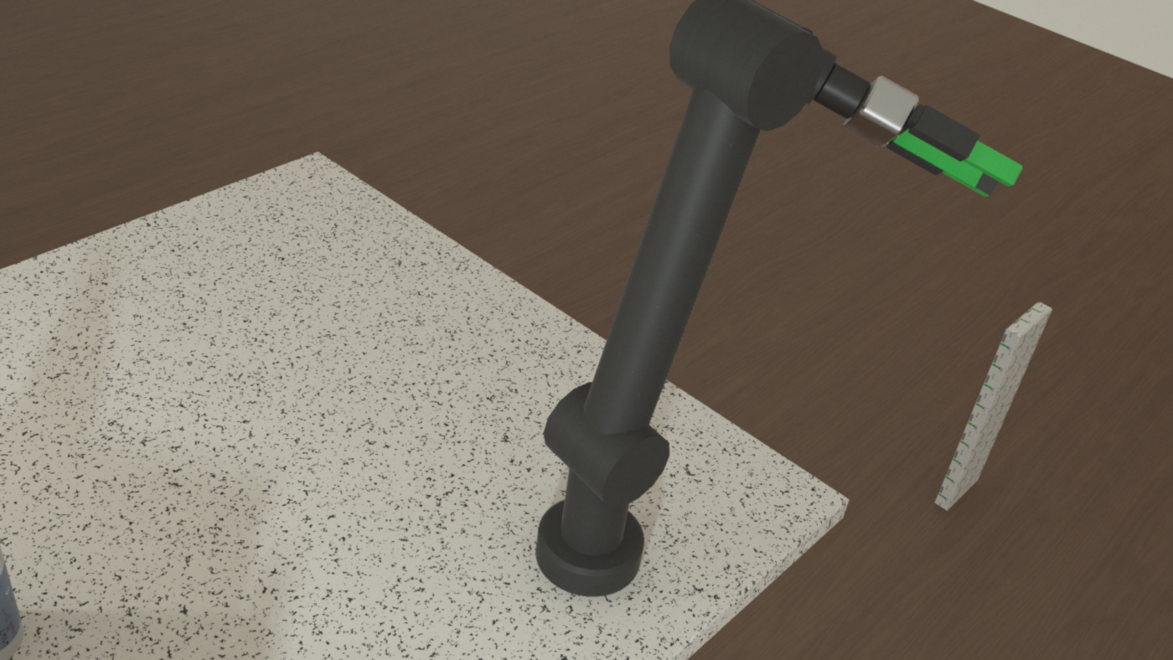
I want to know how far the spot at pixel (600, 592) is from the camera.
approximately 105 cm

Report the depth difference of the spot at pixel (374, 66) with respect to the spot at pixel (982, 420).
approximately 146 cm

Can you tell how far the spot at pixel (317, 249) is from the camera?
approximately 142 cm

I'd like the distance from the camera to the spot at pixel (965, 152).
approximately 117 cm

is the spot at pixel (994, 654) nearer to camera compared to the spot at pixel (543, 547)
no

